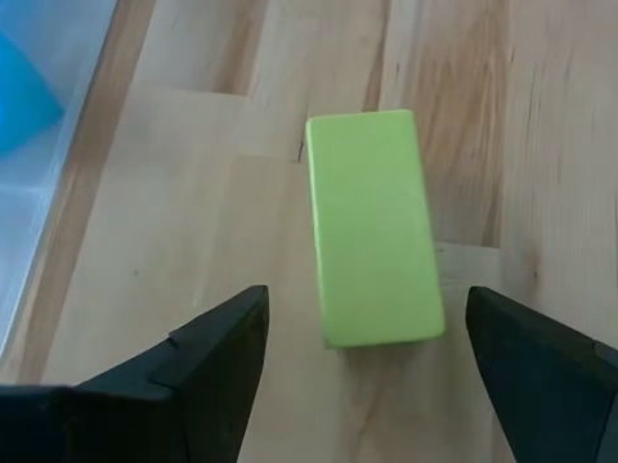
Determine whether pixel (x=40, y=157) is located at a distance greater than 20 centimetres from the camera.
no
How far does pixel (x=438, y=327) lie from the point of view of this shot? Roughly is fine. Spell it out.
nine centimetres
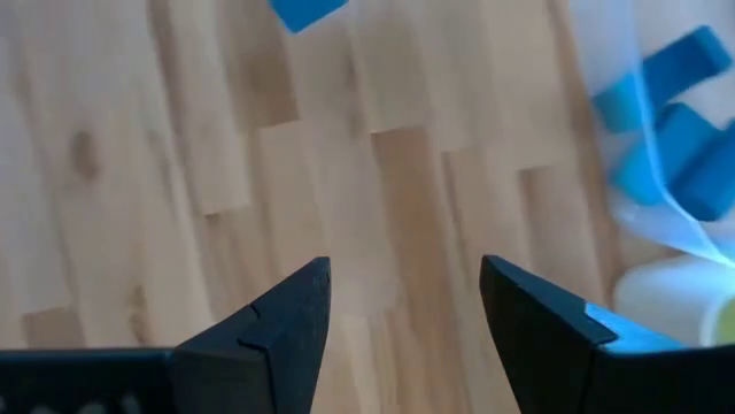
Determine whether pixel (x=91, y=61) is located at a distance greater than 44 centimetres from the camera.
no
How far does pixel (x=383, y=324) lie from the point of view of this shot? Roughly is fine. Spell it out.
twenty-six centimetres
